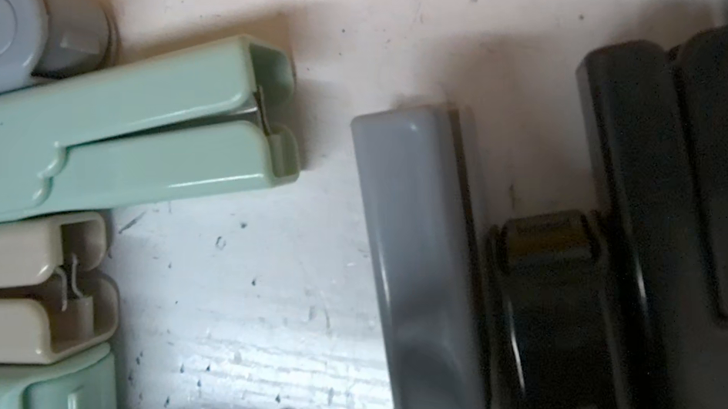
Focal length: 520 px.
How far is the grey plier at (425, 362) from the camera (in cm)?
10.9
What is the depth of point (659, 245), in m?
0.111
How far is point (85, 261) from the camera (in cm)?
15.9
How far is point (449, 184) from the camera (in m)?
0.111
